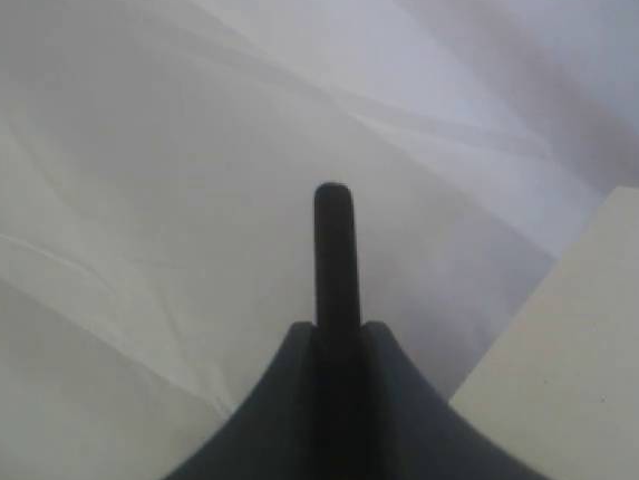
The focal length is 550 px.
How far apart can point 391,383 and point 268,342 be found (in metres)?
0.342

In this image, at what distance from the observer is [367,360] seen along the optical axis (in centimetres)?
10.2

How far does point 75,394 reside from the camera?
0.414m

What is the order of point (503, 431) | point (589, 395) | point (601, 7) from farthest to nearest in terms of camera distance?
1. point (601, 7)
2. point (503, 431)
3. point (589, 395)

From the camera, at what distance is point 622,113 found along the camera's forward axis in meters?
0.415

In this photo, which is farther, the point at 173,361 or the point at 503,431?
the point at 173,361

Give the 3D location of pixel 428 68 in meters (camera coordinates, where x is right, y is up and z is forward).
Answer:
(0.080, 0.125, 0.396)

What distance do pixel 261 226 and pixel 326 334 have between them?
11.75 inches

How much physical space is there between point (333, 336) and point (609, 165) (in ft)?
1.282

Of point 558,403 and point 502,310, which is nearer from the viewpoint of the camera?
point 558,403

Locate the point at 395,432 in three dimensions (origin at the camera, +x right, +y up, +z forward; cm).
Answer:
(1.1, -2.7, 7.9)

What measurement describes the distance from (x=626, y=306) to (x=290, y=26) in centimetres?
27.4

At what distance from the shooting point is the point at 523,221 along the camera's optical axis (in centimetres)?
42.6

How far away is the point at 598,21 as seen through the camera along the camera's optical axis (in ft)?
1.312

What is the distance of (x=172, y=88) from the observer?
1.247ft

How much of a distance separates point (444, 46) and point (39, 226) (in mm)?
314

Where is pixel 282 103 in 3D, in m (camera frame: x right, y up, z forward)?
(-0.026, 0.098, 0.390)

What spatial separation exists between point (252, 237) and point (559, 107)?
9.84 inches

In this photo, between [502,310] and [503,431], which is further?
[502,310]

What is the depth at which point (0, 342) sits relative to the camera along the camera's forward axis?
1.317 ft

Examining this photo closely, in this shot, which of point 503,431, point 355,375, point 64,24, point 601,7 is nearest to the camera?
point 355,375

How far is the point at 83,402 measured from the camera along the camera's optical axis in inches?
16.38

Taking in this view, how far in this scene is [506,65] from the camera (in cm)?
40.1
